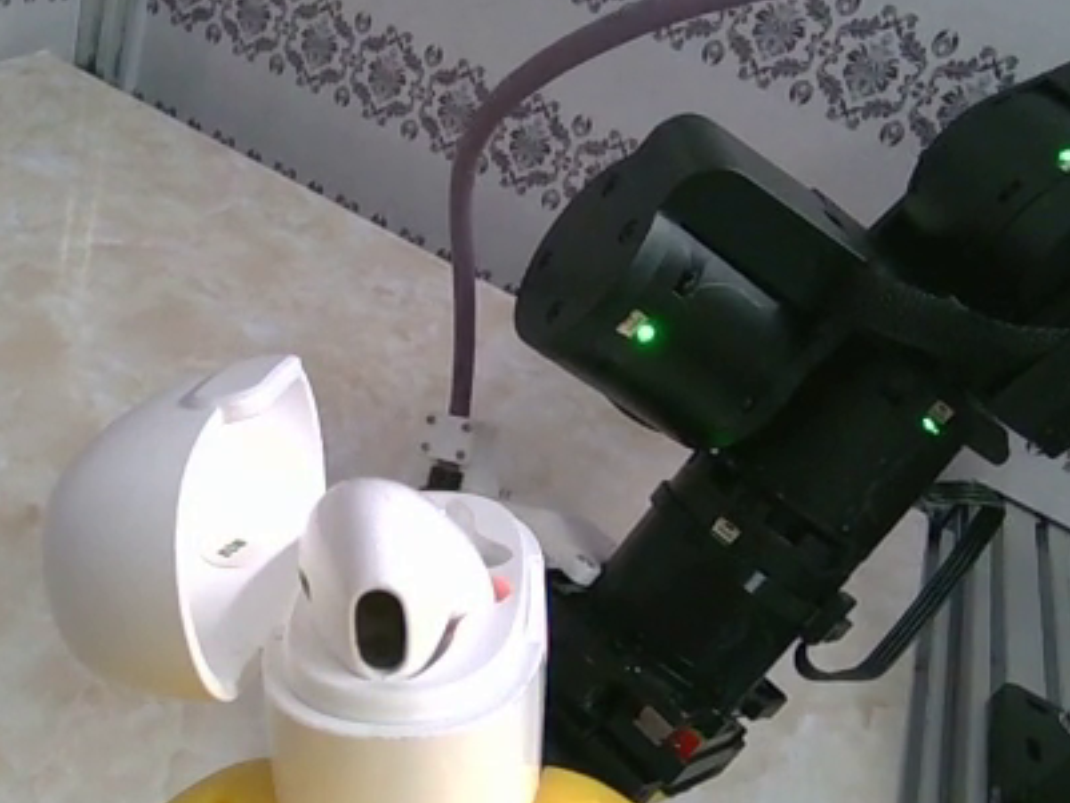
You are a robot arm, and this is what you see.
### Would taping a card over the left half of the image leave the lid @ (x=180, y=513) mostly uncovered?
no

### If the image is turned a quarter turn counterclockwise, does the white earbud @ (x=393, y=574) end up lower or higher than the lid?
higher

